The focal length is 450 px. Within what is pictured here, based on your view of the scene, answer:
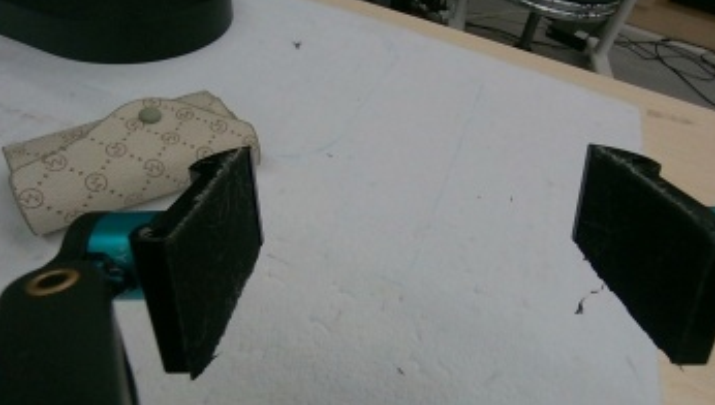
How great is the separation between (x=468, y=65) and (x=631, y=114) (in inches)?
5.49

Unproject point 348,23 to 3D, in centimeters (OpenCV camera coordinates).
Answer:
(-0.8, -15.9, 39.8)

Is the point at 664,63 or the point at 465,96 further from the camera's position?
the point at 664,63

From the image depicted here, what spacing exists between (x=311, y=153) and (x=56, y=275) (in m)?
0.21

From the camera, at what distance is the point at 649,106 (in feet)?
1.21

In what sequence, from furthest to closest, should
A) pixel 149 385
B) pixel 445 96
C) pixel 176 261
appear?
pixel 445 96 → pixel 149 385 → pixel 176 261

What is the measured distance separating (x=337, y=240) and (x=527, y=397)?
112 mm

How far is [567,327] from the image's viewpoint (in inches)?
8.23

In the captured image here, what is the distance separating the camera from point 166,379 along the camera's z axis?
0.573 feet

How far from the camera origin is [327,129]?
0.29m

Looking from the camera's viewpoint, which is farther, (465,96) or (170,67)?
(465,96)

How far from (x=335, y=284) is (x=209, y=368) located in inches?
2.53

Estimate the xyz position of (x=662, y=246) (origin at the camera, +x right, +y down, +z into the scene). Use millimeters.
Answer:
(56, 8, 79)

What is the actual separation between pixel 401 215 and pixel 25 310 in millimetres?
197

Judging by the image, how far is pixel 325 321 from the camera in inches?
7.81

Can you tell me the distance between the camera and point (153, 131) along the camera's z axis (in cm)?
22.4

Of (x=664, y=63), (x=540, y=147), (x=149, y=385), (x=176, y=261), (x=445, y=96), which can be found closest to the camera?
(x=176, y=261)

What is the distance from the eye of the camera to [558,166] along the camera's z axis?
0.29m

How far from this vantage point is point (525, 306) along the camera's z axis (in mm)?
215

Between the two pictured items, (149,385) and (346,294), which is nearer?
(149,385)

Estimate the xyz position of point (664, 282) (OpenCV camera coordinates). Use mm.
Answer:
(57, 15, 79)

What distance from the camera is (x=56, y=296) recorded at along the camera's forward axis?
0.214 ft

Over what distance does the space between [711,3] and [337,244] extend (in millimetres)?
2673
